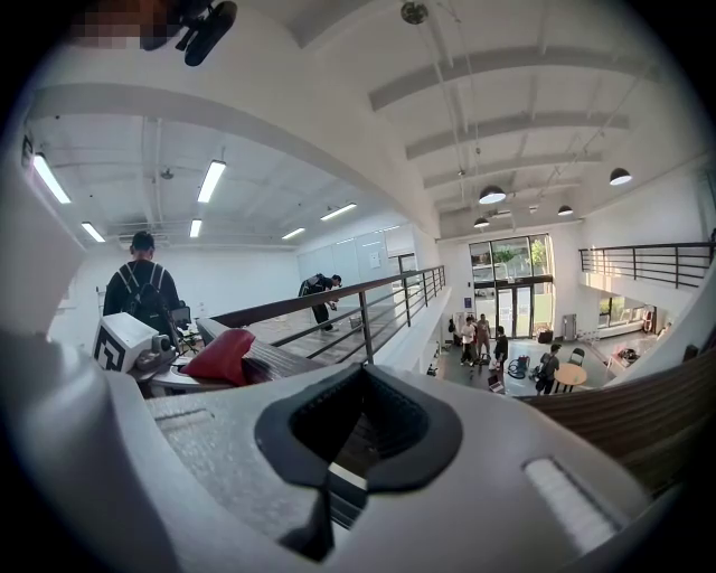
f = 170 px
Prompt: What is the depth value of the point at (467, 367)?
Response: Roughly 470.4 cm.

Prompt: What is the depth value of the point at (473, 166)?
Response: Roughly 336.9 cm.

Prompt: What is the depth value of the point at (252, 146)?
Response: Roughly 213.2 cm.

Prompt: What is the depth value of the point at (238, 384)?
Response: Roughly 15.3 cm.

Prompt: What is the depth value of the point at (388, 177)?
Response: Roughly 218.9 cm.

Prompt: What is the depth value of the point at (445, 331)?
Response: Roughly 679.9 cm.

